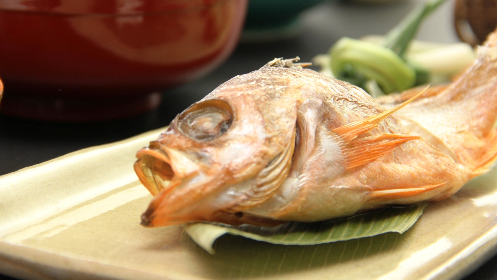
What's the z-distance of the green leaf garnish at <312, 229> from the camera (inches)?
13.8 in
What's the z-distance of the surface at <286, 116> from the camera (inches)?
13.1 in
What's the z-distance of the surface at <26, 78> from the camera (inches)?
19.2 in
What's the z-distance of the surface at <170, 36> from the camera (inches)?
19.4 in
